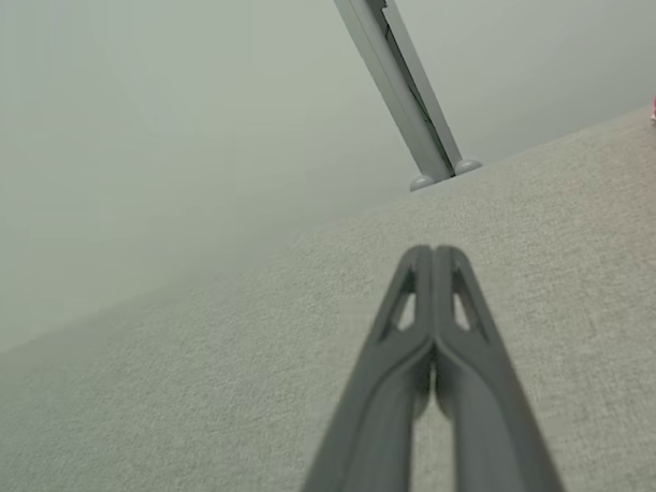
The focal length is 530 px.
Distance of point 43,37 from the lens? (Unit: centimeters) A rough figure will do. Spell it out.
Seventy-four centimetres
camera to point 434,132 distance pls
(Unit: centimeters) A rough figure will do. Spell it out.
Seventy-one centimetres
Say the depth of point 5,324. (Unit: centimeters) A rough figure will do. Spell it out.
One hundred eleven centimetres
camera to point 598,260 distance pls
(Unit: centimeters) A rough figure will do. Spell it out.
Twenty-five centimetres
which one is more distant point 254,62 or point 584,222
Point 254,62
